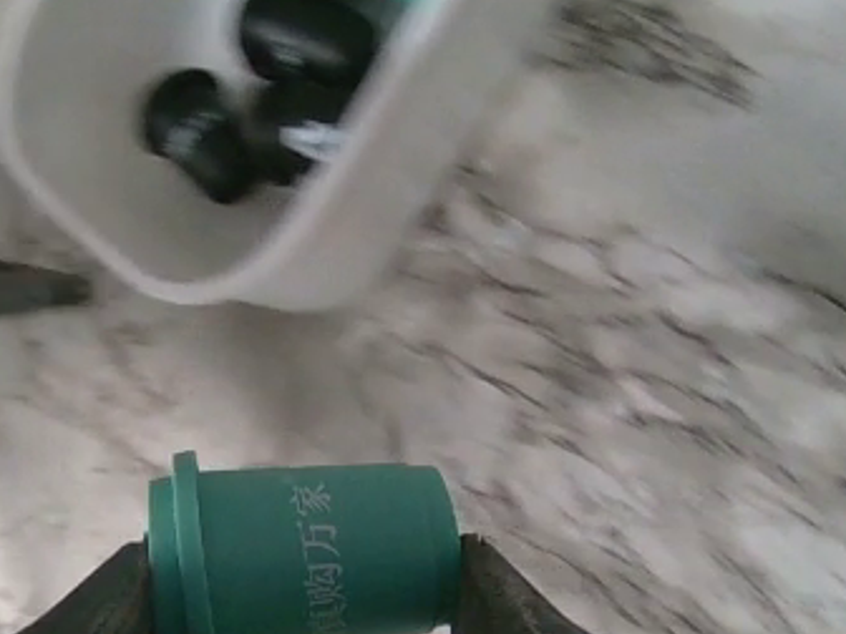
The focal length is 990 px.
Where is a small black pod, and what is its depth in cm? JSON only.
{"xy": [187, 124], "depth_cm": 33.5}
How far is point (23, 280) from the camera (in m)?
0.17
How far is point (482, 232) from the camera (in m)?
0.30
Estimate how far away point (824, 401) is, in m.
0.24
